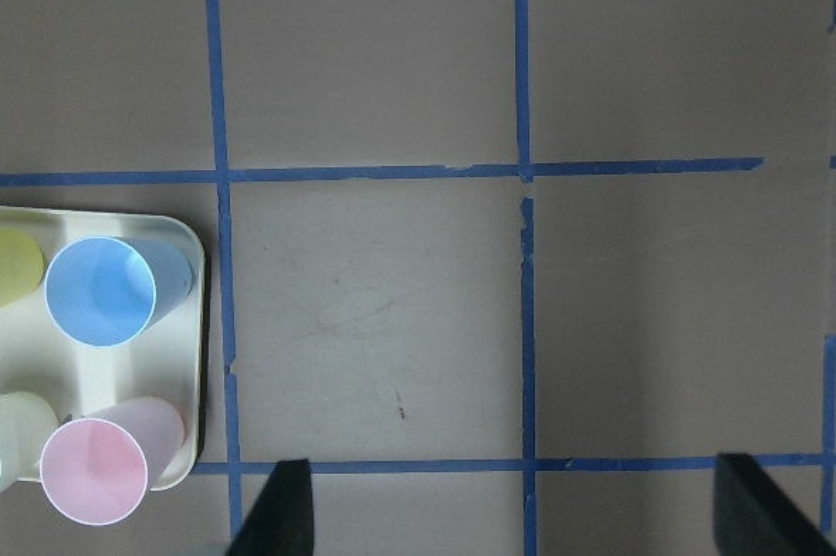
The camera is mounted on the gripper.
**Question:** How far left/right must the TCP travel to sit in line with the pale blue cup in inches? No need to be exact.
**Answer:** left: 11 in

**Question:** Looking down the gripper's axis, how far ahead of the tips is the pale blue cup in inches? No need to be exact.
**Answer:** 13 in

